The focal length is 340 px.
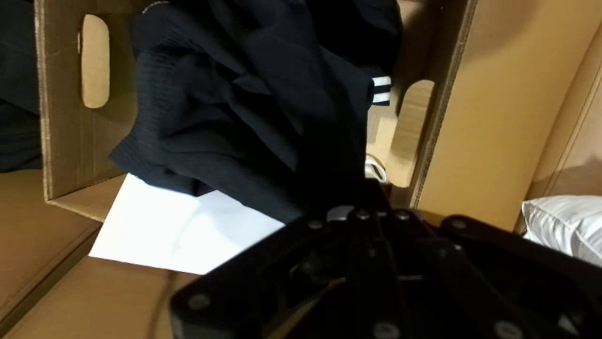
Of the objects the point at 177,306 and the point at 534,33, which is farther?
the point at 534,33

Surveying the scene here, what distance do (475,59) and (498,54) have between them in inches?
1.40

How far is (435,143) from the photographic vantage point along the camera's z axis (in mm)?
288

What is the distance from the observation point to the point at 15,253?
1.151ft

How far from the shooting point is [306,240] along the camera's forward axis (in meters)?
0.112

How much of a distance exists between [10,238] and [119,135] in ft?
0.539

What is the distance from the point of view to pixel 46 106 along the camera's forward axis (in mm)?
358

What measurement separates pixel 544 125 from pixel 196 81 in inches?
23.40

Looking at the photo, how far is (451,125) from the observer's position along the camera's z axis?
57.1 centimetres

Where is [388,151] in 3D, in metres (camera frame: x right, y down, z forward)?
(0.129, -0.028, 0.523)

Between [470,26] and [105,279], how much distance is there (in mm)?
405

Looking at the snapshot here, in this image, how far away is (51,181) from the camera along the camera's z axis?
382 mm

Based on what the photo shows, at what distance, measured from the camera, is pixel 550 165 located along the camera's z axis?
0.579 metres

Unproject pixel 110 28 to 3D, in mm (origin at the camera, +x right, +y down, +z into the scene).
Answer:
(-228, -168, 410)

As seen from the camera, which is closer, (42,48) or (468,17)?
(468,17)

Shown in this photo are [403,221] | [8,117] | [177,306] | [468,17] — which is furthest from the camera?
[8,117]

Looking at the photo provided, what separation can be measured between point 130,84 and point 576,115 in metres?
0.671

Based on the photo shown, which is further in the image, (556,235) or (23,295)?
(556,235)

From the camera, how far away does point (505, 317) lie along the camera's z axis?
72 millimetres

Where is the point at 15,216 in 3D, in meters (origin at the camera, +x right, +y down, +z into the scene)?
(-0.319, 0.051, 0.383)

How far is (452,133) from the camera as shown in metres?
0.574

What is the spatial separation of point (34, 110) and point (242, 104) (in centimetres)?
36.2

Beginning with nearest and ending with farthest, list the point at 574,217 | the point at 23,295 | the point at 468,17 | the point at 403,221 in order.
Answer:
the point at 403,221 < the point at 468,17 < the point at 23,295 < the point at 574,217
